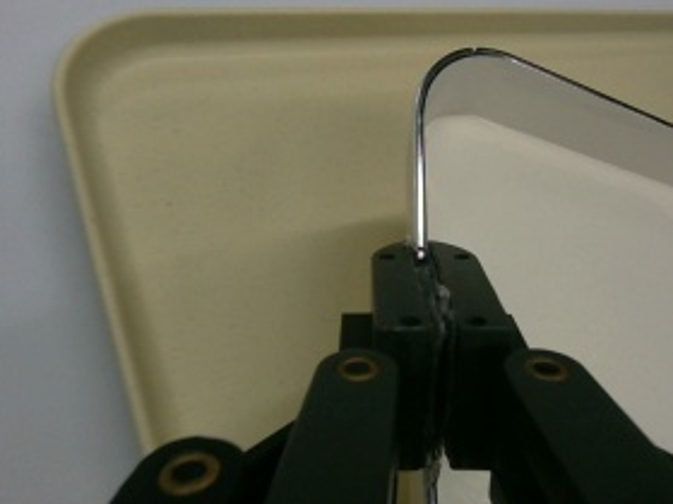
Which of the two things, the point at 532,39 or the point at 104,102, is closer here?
the point at 104,102

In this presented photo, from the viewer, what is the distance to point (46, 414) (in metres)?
0.122

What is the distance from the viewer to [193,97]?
0.554 feet

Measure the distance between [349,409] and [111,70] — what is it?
5.61 inches

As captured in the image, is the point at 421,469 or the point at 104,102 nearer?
the point at 421,469

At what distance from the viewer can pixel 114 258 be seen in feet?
0.446

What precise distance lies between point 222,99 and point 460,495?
13.6cm

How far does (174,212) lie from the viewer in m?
0.150

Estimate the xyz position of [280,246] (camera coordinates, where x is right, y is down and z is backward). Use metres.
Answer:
(-0.016, -0.002, -0.155)

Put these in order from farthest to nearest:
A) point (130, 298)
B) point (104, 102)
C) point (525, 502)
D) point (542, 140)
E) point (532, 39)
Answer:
point (532, 39) → point (542, 140) → point (104, 102) → point (130, 298) → point (525, 502)

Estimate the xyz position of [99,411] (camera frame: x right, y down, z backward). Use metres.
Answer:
(-0.054, 0.037, -0.125)

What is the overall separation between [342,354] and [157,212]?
93 mm

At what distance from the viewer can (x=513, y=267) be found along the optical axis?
16.4cm

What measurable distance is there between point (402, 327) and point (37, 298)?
10.0 centimetres

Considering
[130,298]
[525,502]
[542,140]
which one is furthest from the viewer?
[542,140]

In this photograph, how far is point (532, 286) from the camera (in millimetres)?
164

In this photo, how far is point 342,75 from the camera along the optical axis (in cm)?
19.3

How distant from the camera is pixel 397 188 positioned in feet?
0.582

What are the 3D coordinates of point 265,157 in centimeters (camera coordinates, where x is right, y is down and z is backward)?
(-2.2, -3.0, -16.7)

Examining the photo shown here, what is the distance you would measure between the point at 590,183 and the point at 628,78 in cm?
11.1

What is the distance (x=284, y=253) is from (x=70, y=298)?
56mm

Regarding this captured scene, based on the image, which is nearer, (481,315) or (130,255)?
(481,315)

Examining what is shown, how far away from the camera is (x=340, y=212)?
6.55 inches
